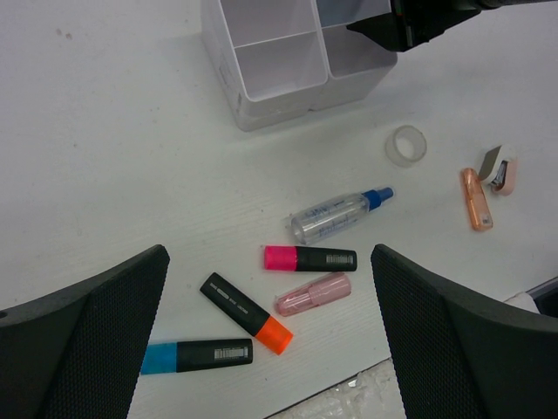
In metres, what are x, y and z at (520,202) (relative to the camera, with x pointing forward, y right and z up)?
(0.472, 0.332, 0.012)

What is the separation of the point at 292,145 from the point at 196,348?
24.7 centimetres

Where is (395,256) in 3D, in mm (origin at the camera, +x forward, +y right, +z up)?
(126, 41, -16)

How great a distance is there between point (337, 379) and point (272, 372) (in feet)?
0.236

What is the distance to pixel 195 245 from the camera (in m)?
0.359

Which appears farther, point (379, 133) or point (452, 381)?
point (379, 133)

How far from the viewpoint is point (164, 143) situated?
376 mm

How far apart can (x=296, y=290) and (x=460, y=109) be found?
356mm

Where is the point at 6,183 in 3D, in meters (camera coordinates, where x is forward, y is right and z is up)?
(0.331, -0.274, 0.028)

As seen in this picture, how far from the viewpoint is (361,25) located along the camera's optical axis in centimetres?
33.2

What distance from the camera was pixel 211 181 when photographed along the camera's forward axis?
1.243ft

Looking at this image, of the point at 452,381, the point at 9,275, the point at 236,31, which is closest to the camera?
the point at 452,381

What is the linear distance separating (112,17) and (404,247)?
0.444 metres

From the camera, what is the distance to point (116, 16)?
0.399 metres

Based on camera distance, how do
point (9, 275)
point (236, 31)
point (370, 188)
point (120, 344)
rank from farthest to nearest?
point (370, 188)
point (236, 31)
point (9, 275)
point (120, 344)

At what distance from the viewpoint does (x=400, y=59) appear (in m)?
0.482

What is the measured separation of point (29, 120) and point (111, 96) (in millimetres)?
84

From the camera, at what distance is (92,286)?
0.319 ft

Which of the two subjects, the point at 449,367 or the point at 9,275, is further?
the point at 9,275

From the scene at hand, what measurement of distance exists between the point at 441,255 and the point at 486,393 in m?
0.383

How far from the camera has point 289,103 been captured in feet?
1.220

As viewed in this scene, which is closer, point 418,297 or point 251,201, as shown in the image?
point 418,297

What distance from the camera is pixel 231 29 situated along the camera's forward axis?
1.172 ft
